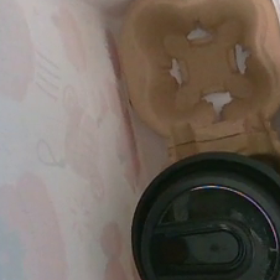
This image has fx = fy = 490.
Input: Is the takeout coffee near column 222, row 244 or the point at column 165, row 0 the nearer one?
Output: takeout coffee near column 222, row 244
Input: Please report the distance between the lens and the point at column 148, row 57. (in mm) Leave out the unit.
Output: 339
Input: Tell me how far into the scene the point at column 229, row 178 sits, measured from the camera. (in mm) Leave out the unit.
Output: 226
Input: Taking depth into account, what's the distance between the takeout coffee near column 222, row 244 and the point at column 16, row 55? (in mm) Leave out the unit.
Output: 126
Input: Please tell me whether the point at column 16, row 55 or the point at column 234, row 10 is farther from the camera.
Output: point at column 234, row 10
